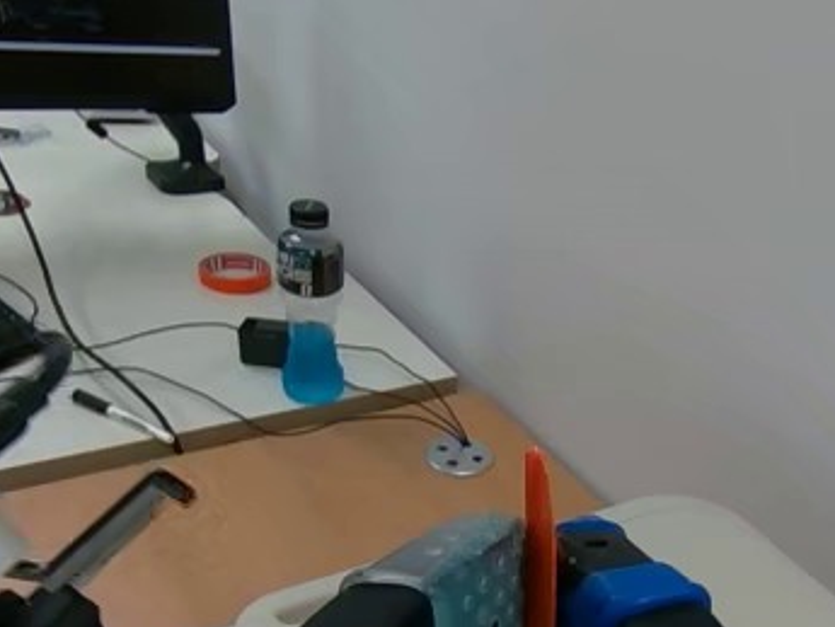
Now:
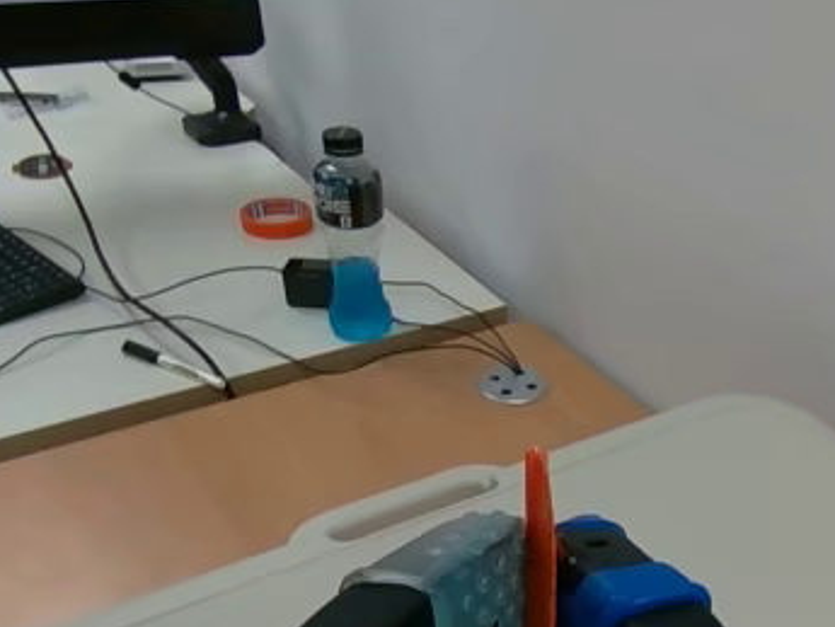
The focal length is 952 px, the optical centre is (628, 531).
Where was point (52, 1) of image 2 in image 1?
[27, 50]
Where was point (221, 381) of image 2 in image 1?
[170, 436]
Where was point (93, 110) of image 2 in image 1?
[54, 148]
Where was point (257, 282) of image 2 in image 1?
[213, 338]
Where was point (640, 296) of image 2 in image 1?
[588, 382]
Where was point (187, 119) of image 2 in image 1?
[150, 166]
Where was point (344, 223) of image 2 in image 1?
[305, 292]
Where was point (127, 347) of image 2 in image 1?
[76, 395]
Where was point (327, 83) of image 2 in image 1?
[296, 147]
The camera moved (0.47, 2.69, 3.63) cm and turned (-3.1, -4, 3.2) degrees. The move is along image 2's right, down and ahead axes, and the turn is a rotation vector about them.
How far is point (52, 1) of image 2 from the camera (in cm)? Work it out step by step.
Match in image 1: (27, 50)
Lens distortion: too large to triangulate
Estimated depth ≈ 114.2 cm
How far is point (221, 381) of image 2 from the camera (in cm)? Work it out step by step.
Match in image 1: (170, 436)
Lens distortion: small
With the camera's turn undone = (170, 436) rotated by (3.1, 4, -3.2) degrees = (241, 411)
Shift in y = 411 − 381 = 30 px
Pixels from centre = 411 − 531 = -120 px
Depth = (focal length × move down − pixels from centre × move ahead) ÷ shift = (952 × 2.69 − (-120) × 3.63) ÷ 30 = (2560.88 − (-435.6)) ÷ 30 = 2996.48 ÷ 30 = 99.9 cm
